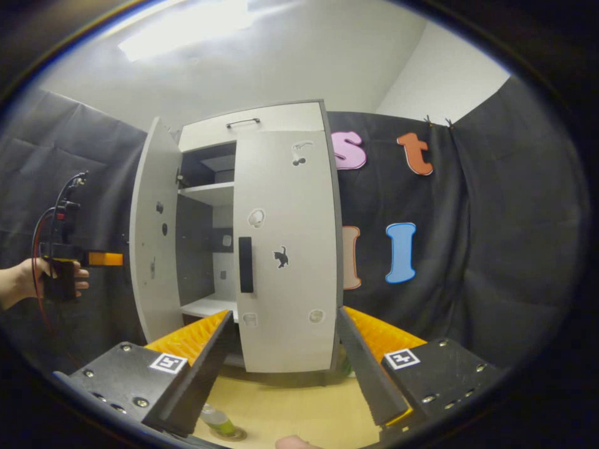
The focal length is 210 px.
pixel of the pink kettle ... not in the image
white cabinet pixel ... 256,125
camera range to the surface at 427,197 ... 32.9 in
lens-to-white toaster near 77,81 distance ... not in frame
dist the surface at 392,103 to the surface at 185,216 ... 90.5 in
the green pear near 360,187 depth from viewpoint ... no green pear visible
